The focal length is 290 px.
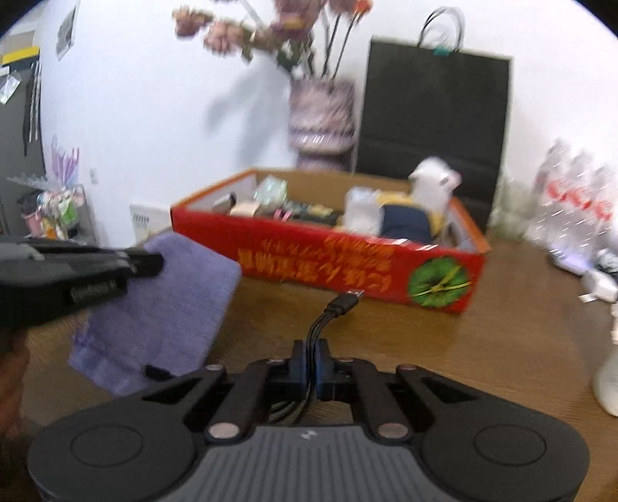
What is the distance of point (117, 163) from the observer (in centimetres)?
94.6

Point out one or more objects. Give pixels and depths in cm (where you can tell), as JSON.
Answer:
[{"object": "purple knitted cloth", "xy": [174, 301]}, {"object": "thin black USB cable", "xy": [335, 309]}, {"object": "brown wooden bench", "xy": [502, 328], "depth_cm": 23.6}, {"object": "red cardboard box", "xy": [328, 263], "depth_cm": 25.7}]

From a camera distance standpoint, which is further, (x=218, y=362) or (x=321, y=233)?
(x=321, y=233)

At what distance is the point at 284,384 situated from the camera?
0.091m

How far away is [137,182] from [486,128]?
1.131 meters

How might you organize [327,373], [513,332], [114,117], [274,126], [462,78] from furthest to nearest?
[114,117] > [274,126] > [462,78] > [513,332] > [327,373]

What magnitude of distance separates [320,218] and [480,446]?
36.9 centimetres

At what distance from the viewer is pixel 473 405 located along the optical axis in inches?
2.37

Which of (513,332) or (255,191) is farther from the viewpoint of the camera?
(255,191)

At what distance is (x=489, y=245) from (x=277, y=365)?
43.9cm

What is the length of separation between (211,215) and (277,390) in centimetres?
21.7

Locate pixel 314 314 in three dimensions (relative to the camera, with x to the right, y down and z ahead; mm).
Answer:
(4, 32, 250)

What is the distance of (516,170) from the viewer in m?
0.422

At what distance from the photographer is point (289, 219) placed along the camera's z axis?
38.5 cm

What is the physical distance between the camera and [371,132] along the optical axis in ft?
1.405

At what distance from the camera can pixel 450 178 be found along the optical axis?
325 millimetres

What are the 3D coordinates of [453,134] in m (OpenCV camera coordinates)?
(0.225, -0.226, 0.369)

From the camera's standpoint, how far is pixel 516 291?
0.955ft
